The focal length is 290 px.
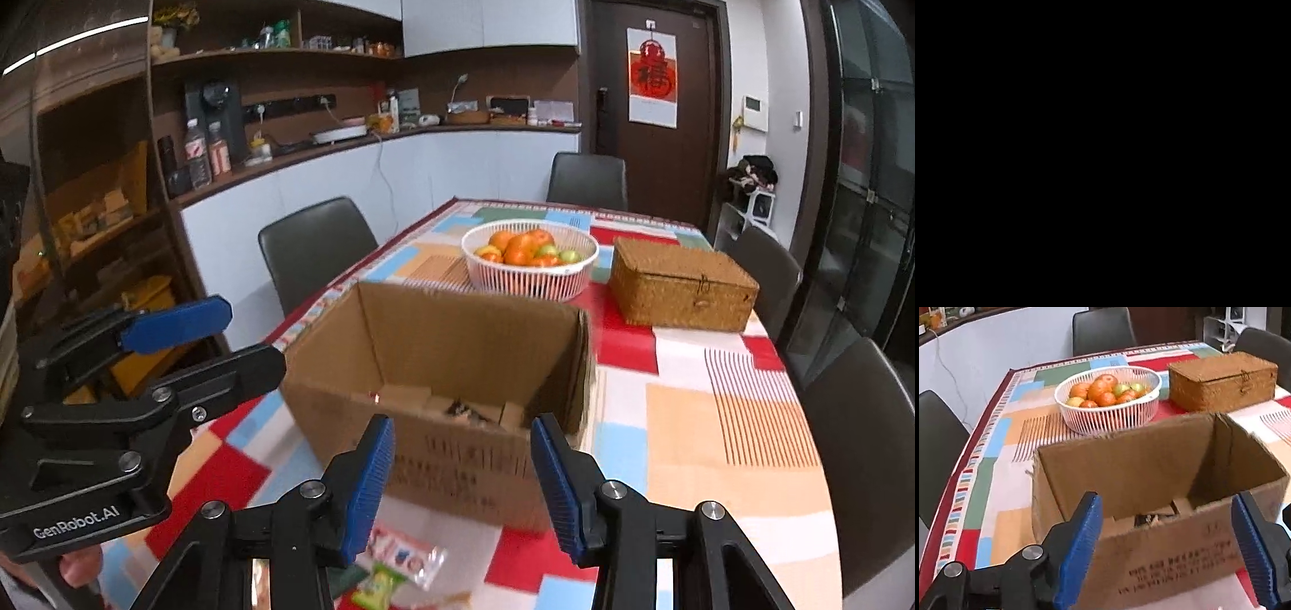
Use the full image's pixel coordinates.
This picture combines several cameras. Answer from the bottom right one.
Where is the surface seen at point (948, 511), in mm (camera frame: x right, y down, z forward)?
(-301, 104, 485)

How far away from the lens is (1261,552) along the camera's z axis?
0.076 metres

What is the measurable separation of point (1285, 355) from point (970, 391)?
1791 mm

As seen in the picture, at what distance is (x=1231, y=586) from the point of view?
0.970ft

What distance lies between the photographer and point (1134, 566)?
245mm

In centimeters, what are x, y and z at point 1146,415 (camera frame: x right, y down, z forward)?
(9.1, -9.3, 61.9)

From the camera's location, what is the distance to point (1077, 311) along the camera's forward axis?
1788 mm

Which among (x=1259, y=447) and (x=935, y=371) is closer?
(x=1259, y=447)

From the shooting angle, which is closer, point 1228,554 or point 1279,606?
point 1279,606

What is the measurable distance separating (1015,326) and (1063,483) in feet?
5.914

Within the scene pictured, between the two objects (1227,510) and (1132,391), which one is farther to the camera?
(1132,391)

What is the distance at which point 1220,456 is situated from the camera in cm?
36.0

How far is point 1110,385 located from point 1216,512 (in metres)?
0.563

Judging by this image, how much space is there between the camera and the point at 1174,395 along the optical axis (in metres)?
0.690

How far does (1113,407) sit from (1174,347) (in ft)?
2.366

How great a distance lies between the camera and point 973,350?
181.0cm

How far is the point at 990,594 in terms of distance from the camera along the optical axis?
0.075m
